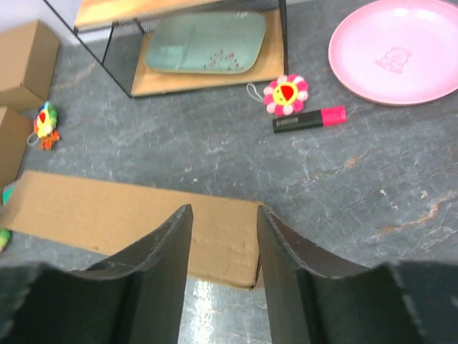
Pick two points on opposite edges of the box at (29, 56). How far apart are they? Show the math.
Actual size: about 19.4 cm
Edge pixels: (29, 23), (29, 109)
Apparent size = 109 - 23 = 86 px
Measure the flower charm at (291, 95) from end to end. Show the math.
Actual size: about 6.9 cm
Edge pixels: (264, 95), (308, 95)
Apparent size = 308 - 264 = 44 px
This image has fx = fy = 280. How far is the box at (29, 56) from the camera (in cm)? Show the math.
Distance from the camera = focal length * actual size / apparent size = 280 * 19.4 / 86 = 63.2 cm
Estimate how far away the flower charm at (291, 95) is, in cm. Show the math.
Distance from the camera = focal length * actual size / apparent size = 280 * 6.9 / 44 = 43.9 cm
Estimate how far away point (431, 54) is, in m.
0.41
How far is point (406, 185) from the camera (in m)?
0.36
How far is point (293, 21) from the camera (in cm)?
51.0
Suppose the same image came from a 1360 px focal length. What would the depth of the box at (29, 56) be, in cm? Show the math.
Distance from the camera = focal length * actual size / apparent size = 1360 * 19.4 / 86 = 306.8 cm
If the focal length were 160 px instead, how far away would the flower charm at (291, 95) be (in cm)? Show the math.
Distance from the camera = focal length * actual size / apparent size = 160 * 6.9 / 44 = 25.1 cm
